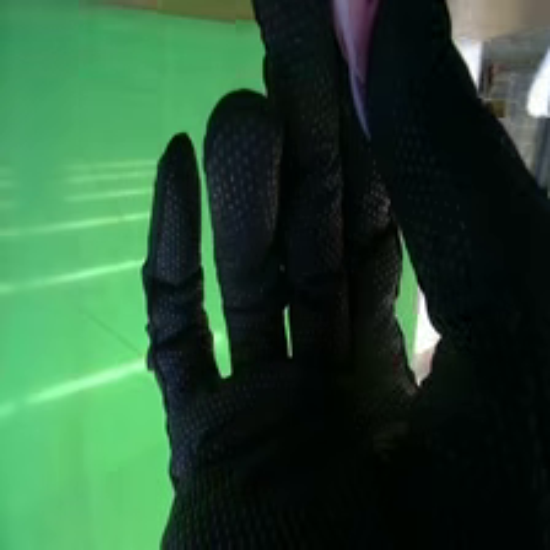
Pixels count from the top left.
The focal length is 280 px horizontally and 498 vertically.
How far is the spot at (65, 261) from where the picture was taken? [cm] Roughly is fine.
roughly 67 cm
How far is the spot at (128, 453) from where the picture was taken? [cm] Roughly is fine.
roughly 81 cm
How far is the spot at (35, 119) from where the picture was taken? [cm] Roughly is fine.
roughly 60 cm
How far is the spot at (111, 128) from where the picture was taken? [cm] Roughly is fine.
roughly 66 cm
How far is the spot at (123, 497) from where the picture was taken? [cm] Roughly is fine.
roughly 83 cm
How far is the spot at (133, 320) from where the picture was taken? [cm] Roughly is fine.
roughly 75 cm
